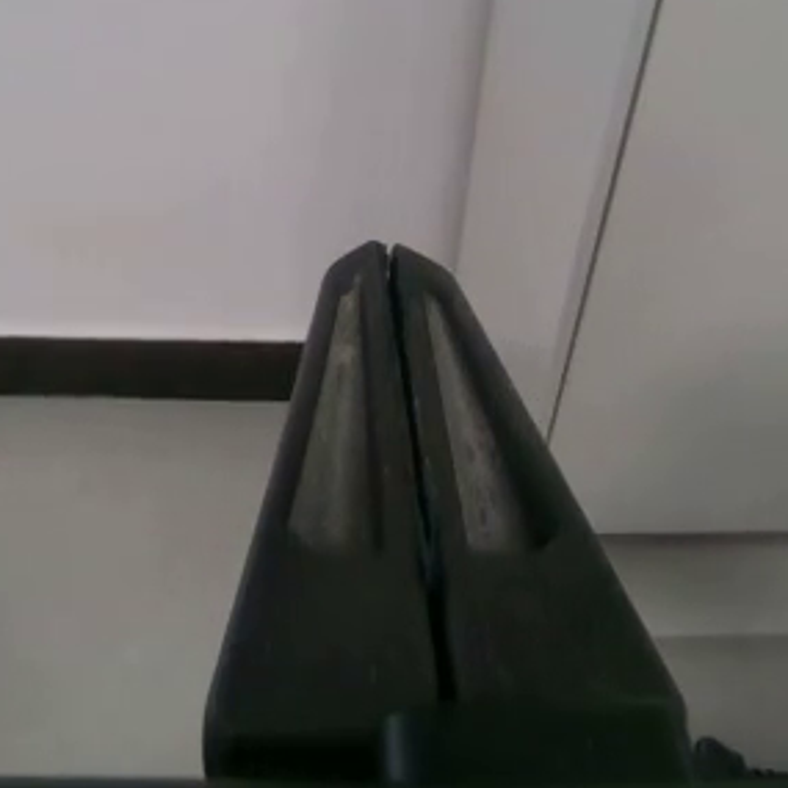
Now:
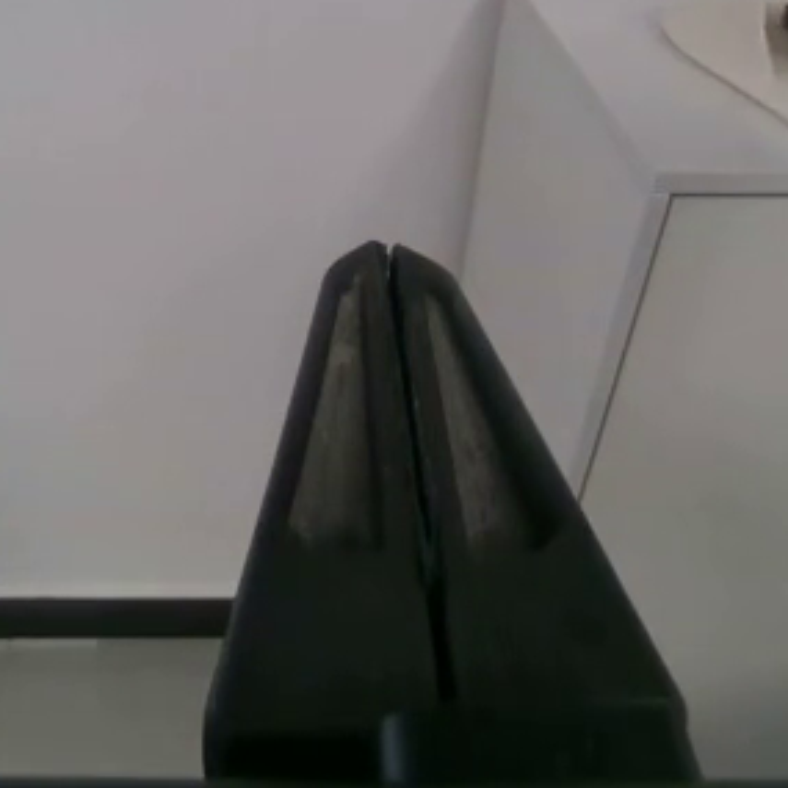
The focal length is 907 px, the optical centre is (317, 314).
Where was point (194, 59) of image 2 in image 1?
out of view
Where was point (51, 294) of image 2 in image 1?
out of view
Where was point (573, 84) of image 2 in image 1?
out of view
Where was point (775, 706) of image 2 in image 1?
out of view
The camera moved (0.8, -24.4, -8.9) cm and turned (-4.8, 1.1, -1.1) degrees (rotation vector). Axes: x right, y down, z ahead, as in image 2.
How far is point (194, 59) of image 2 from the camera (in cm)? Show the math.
In image 1: out of view, so can't triangulate
Estimated depth: about 41.0 cm
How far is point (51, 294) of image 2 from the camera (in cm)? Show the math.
In image 1: out of view, so can't triangulate
Estimated depth: about 49.4 cm
